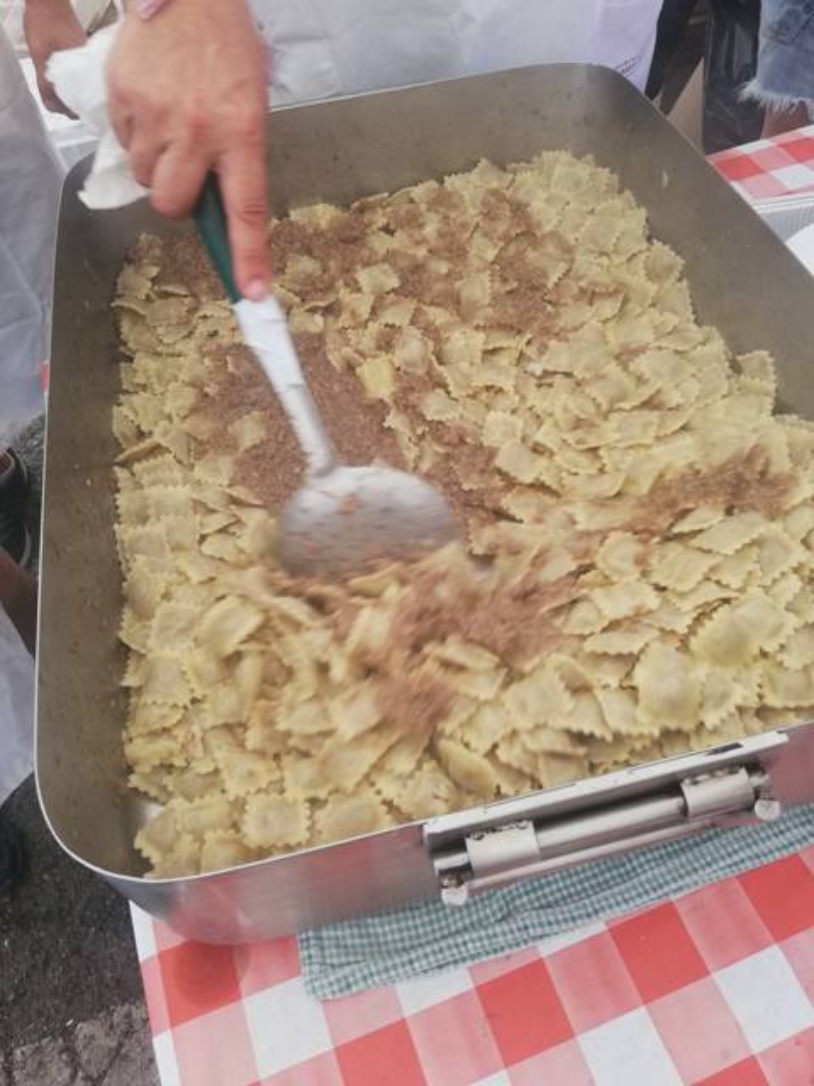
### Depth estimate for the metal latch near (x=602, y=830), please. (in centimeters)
about 66.2 centimeters

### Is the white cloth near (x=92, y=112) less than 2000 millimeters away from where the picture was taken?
yep

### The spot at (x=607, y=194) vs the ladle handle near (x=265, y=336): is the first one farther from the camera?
yep

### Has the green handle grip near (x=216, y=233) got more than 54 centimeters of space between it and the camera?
yep

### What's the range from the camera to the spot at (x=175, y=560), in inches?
about 35.7 inches

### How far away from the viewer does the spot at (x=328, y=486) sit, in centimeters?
about 88.7 centimeters

